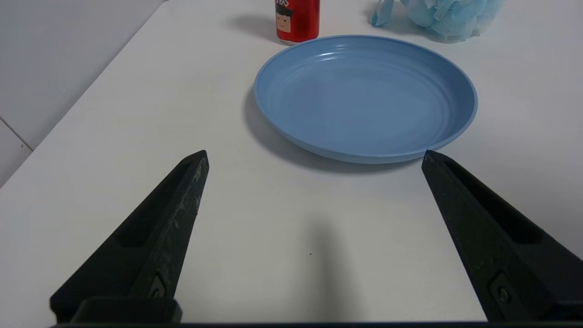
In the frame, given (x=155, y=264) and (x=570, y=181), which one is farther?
(x=570, y=181)

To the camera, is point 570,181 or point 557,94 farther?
point 557,94

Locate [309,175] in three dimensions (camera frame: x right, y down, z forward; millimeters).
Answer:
(15, 7, 232)

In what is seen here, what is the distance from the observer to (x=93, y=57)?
0.36m

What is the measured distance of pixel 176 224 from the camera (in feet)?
0.29

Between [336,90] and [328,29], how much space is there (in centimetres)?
16.9

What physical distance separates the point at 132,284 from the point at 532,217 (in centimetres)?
23.8

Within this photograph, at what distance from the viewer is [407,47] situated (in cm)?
31.8

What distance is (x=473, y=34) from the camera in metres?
0.38

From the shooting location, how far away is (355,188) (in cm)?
22.0

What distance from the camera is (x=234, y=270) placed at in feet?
0.59

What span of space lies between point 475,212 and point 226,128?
0.23m

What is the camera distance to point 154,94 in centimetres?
32.4

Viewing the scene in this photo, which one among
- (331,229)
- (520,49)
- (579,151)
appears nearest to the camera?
(331,229)

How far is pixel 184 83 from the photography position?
338 mm

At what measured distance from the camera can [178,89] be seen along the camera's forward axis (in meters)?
0.33

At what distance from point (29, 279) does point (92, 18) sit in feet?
1.05

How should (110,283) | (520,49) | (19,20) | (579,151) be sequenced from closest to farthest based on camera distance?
(110,283) < (579,151) < (19,20) < (520,49)

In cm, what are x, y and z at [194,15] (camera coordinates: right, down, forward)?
(-16.0, -25.0, 48.6)

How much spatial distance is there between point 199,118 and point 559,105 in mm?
347

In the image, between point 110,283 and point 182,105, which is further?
point 182,105

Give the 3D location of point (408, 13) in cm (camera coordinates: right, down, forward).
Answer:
(15.6, -20.2, 38.7)

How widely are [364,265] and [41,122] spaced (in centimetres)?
32.7
